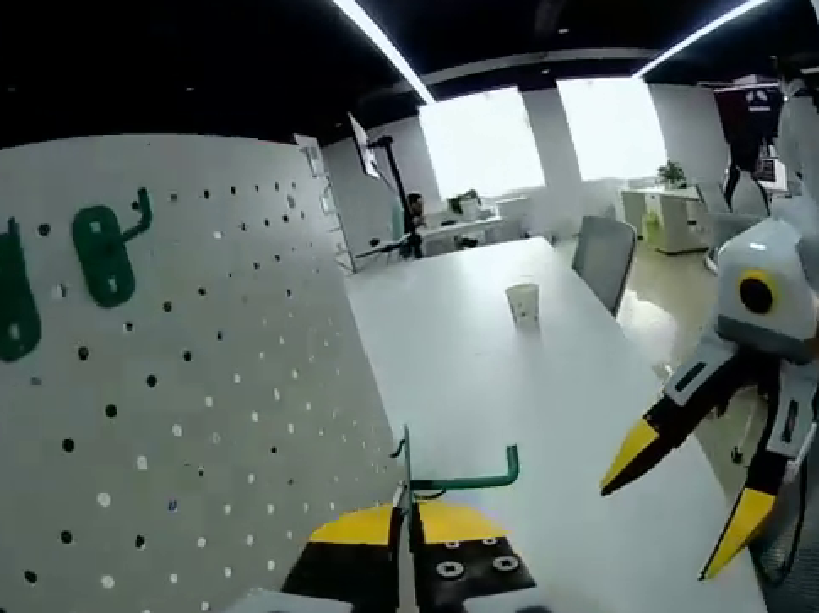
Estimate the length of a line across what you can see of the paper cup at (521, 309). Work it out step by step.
Physical size ≈ 8.9 cm
Endpoints: (521, 284), (521, 328)
Size in pixels = 328 - 284 = 44 px
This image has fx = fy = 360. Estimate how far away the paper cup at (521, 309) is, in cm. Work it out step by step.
Depth = focal length * physical size / size in pixels = 360 * 8.9 / 44 = 72.8 cm
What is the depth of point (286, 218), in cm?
25.2
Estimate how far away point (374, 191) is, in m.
4.78
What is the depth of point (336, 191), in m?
4.87
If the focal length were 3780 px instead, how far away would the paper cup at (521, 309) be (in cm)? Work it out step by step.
Depth = focal length * physical size / size in pixels = 3780 * 8.9 / 44 = 764.6 cm
